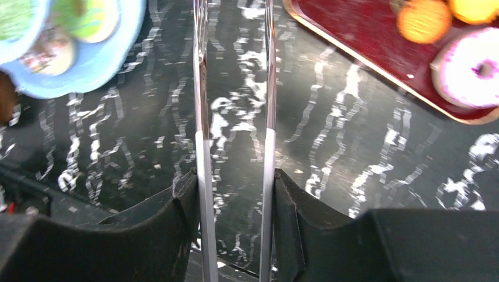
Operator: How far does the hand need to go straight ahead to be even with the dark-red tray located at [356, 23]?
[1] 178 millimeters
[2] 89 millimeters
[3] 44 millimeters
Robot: [1] 178 millimeters
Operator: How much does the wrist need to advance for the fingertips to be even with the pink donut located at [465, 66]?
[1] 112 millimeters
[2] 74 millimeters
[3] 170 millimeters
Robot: [1] 112 millimeters
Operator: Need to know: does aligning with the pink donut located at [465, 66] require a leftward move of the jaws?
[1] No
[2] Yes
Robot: [1] No
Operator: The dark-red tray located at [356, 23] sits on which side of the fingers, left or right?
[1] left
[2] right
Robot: [2] right
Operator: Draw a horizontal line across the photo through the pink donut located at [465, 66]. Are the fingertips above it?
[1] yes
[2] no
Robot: [2] no
